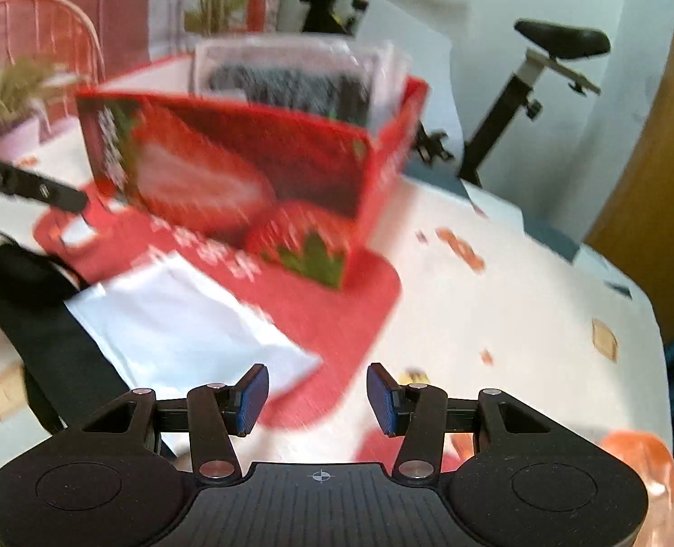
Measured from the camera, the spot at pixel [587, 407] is 21.1 cm away.
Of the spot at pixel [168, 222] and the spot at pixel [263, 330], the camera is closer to the spot at pixel [263, 330].
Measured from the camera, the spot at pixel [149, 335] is 20.5 cm away.
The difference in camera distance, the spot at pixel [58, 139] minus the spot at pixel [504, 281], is 11.5 cm.
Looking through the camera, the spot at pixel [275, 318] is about 23.8 cm away.
